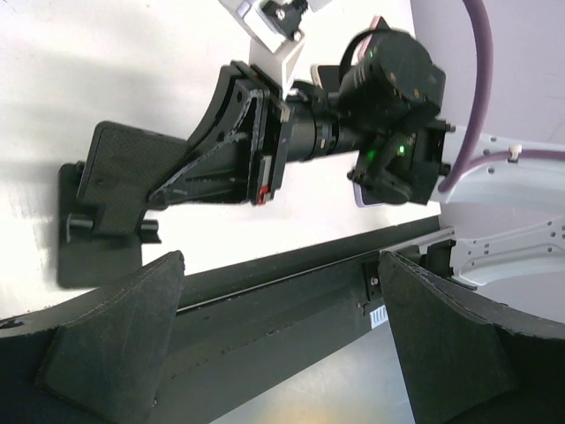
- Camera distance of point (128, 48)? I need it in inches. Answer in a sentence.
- Point (128, 48) is at a depth of 14.3 inches.
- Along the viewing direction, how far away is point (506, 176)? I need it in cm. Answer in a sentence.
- From where the picture was taken, point (506, 176) is about 30.3 centimeters away.
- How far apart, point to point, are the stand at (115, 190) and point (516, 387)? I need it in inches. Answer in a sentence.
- The estimated distance from point (516, 387) to the stand at (115, 190) is 10.4 inches.
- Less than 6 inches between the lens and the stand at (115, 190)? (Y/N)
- N
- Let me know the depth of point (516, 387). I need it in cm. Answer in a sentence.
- The depth of point (516, 387) is 6.2 centimeters.
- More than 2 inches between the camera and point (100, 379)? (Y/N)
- Y
